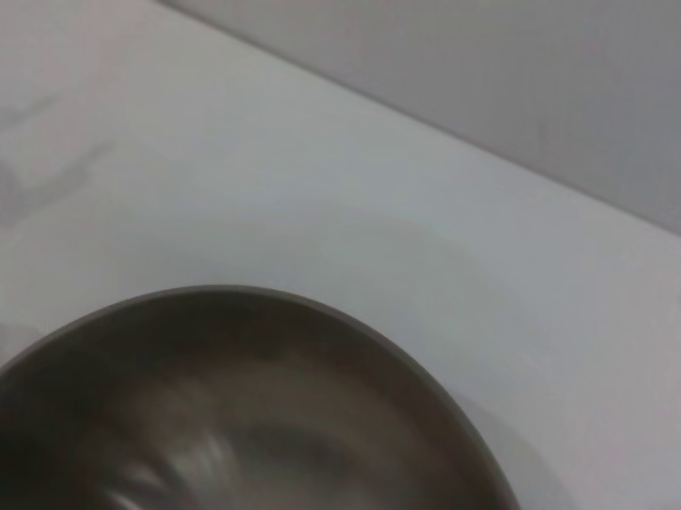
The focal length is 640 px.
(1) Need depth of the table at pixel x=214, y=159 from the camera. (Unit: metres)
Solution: 0.425 metres
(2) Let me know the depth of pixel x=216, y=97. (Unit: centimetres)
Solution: 45.4 centimetres
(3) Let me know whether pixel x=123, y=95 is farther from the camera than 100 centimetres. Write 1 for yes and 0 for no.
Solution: 0
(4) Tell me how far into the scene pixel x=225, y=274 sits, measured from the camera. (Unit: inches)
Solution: 14.8 inches
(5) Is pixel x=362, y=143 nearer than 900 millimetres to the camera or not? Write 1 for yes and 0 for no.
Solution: 1
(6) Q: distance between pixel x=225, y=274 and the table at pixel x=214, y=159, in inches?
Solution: 3.6 inches
